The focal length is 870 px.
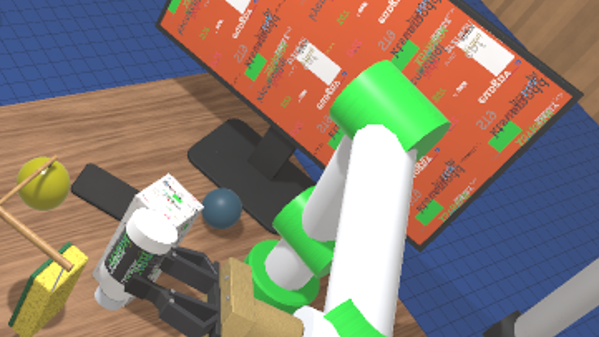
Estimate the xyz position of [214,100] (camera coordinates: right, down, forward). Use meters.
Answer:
(-0.158, -0.127, 1.628)

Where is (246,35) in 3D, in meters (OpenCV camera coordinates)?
(-0.087, -0.212, 1.420)

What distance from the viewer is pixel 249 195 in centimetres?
149.4

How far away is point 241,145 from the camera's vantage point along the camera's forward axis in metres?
1.566

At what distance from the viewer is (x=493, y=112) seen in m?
1.283

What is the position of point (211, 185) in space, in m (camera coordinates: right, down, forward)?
(-0.149, 0.028, 1.480)

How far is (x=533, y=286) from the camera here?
2.821m

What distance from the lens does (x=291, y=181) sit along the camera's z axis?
1.566 metres

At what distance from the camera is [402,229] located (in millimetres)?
982

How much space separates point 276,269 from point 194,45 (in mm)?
411

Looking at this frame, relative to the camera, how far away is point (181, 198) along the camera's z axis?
1152 mm

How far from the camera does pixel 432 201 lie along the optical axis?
4.566ft

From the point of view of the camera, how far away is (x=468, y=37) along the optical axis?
125.3cm
